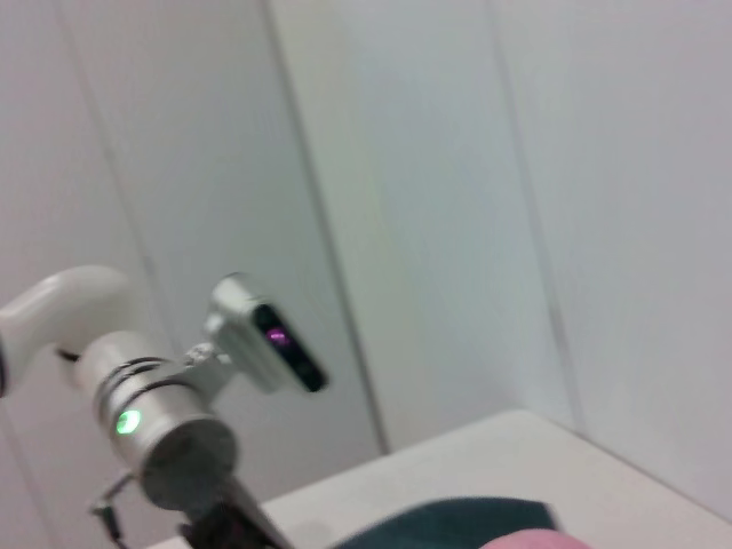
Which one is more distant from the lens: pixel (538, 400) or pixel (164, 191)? Looks like pixel (164, 191).
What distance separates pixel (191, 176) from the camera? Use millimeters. Pixel (191, 176) sits about 1391 mm away.
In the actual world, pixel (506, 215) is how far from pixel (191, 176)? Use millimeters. Best guess: 831 mm.
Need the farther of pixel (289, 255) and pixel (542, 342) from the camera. Pixel (289, 255) is further.
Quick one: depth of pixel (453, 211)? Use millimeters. 851 mm, roughly.
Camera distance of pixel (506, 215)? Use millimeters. Roughly 748 mm.
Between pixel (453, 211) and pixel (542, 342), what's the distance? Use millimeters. It's about 196 mm.
